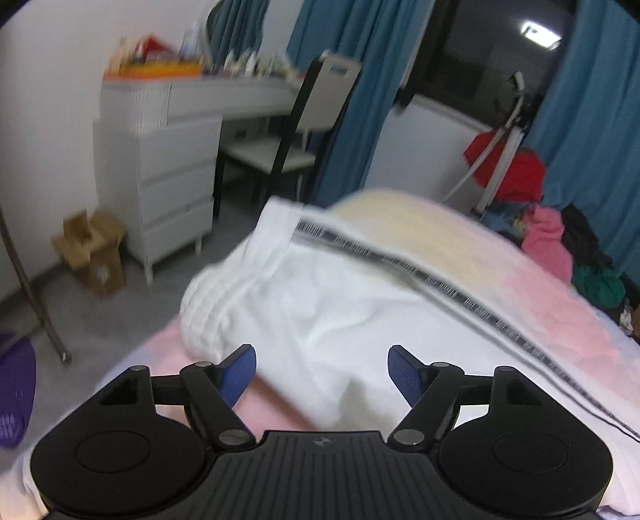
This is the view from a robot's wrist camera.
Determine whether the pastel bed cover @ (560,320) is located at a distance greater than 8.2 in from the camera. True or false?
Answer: True
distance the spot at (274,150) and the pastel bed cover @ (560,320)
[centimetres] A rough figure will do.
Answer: 148 cm
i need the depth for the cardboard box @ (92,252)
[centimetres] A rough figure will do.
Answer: 89 cm
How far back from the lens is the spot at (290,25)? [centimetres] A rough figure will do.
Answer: 149 cm
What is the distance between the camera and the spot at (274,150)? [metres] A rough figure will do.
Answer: 1.48 m
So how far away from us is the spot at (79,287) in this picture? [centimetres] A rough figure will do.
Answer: 102 cm
